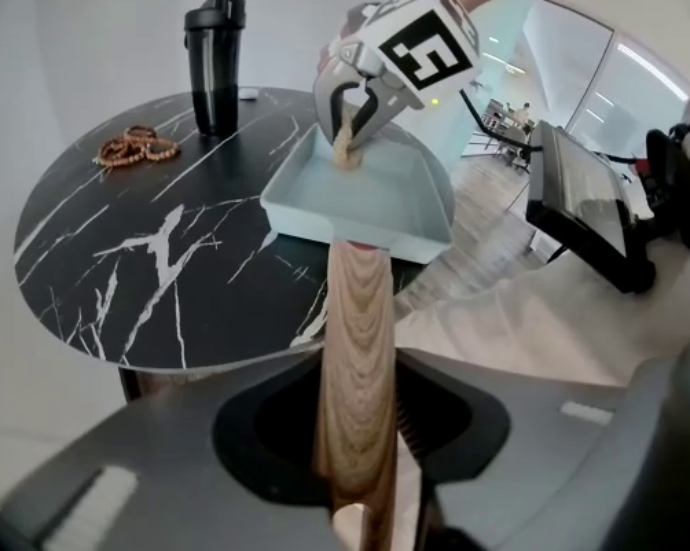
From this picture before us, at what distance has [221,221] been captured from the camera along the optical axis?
0.17 metres

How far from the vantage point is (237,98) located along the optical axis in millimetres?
243

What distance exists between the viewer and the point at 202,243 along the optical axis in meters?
0.15

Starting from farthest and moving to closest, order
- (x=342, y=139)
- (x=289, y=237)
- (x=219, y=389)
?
(x=342, y=139) > (x=289, y=237) > (x=219, y=389)

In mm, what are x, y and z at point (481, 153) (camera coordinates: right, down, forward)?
(2007, -1748, 2351)

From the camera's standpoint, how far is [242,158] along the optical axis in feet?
0.76

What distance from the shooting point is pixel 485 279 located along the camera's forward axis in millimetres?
1097

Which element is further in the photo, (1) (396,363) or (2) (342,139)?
(2) (342,139)

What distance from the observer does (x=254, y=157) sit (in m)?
0.24

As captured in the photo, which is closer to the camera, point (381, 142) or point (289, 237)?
point (289, 237)

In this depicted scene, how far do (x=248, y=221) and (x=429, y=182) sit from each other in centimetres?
20.5

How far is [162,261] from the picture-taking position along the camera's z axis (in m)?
0.14

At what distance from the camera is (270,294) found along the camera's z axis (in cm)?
14.7

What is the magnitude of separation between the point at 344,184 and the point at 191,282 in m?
0.19

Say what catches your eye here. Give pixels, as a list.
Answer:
- brown bead string (134, 149)
- black bottle (213, 61)

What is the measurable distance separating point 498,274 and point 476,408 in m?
1.45

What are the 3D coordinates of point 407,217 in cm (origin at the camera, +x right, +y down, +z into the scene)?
(7.2, -6.5, 22.4)

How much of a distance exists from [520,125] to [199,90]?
4.38m
